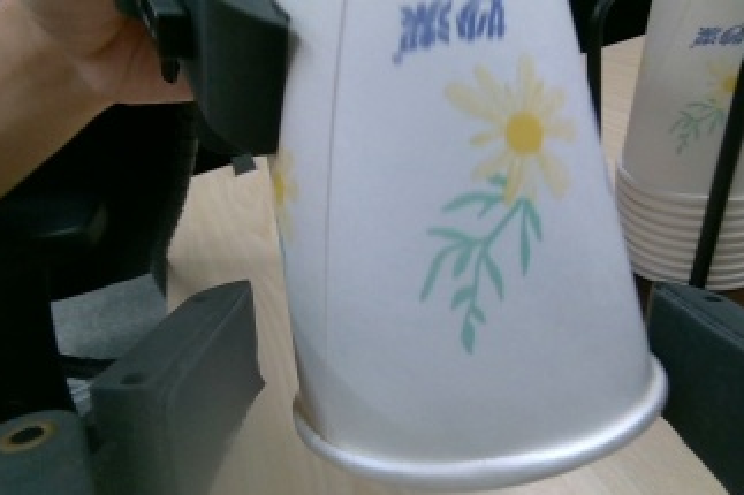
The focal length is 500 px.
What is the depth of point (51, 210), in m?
0.339
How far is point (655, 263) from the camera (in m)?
0.223
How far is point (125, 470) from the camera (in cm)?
6.2
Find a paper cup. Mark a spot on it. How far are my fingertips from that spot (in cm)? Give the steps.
Where the fingertips would meet: at (444, 304), depth: about 11.2 cm
Paper cup: at (482, 374), depth: about 6.9 cm
Ahead = object depth - fingertip depth = 6.9 - 11.2 = -4.3 cm
Right of the fingertips: about 0.2 cm
Down from the fingertips: about 0.7 cm
Straight-line distance = sqrt(ahead^2 + right^2 + down^2) = sqrt((-4.3)^2 + 0.2^2 + 0.7^2) = 4.4 cm
